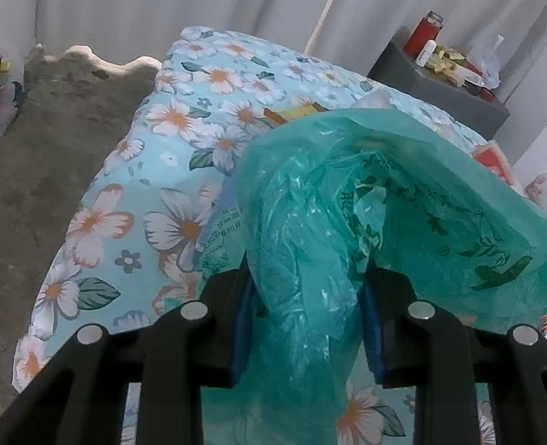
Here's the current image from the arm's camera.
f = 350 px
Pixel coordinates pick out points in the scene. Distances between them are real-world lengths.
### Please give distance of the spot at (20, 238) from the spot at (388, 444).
Straight line: 81.1 centimetres.

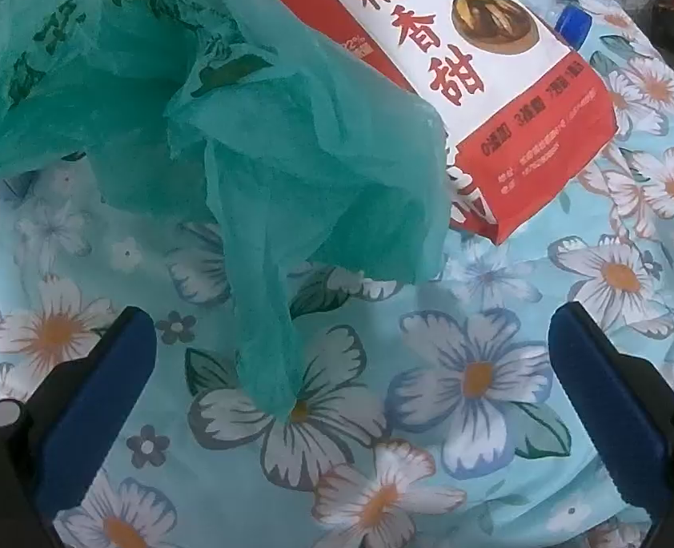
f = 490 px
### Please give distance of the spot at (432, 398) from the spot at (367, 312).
Straight line: 4.6 centimetres.

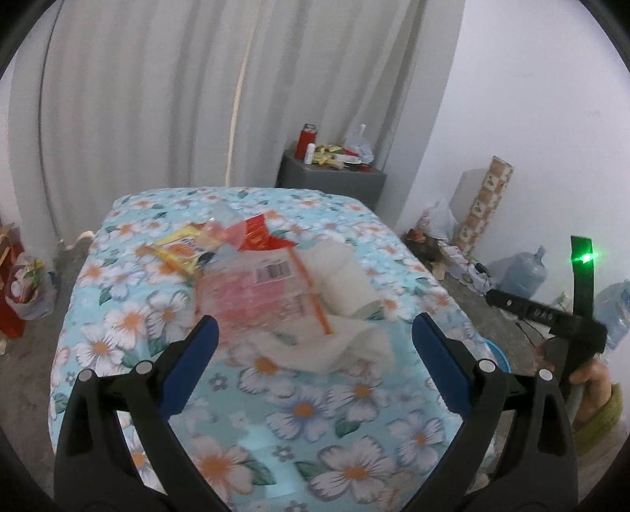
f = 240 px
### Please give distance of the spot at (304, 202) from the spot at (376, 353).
Straight line: 39.5 centimetres.

